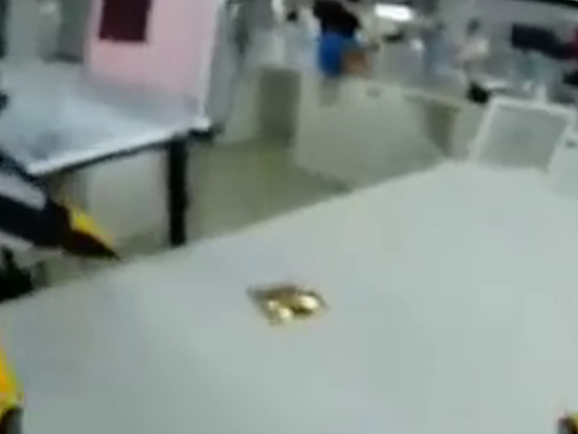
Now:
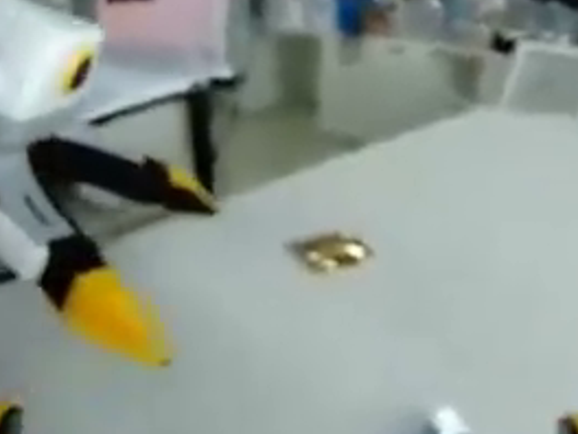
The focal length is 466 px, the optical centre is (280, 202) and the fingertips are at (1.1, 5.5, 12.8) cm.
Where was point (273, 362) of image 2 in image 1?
[231, 398]
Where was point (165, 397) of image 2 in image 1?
[135, 421]
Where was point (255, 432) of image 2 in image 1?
out of view
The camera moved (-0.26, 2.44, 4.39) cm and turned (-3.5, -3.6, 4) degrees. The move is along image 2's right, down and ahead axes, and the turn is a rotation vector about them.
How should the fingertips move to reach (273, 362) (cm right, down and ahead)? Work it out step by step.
Same point in image 1: (231, 398)
Lens distortion: too large to triangulate
Estimated depth: about 29.4 cm
Right of the camera: about -0.5 cm
Down from the camera: about 10.5 cm
From the fingertips = (right, down, depth) - fingertips = (-0.5, 10.5, 29.4) - (1.1, 5.5, 12.8) = (-1.6, 5.0, 16.6) cm
Is that point where the fingertips would close? no
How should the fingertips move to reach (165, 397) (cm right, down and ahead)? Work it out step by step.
Same point in image 1: (135, 421)
Lens distortion: too large to triangulate
Estimated depth: about 26.3 cm
Right of the camera: about -7.1 cm
Down from the camera: about 12.1 cm
From the fingertips = (right, down, depth) - fingertips = (-7.1, 12.1, 26.3) - (1.1, 5.5, 12.8) = (-8.2, 6.6, 13.5) cm
Is that point where the fingertips would close? no
